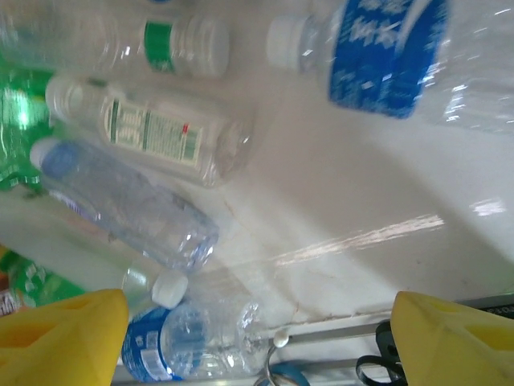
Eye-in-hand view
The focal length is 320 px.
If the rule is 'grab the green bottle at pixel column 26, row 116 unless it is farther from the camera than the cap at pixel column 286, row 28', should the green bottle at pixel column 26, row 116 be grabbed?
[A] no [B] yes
A
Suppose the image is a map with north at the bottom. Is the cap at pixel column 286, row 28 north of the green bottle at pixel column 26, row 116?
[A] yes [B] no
B
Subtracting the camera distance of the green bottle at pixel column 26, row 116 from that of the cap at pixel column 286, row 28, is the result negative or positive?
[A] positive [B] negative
B
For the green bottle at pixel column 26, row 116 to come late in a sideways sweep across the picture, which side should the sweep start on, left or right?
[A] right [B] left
A
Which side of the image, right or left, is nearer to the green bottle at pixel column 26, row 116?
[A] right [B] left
B
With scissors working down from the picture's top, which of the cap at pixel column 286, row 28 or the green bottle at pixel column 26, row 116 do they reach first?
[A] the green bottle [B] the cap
B
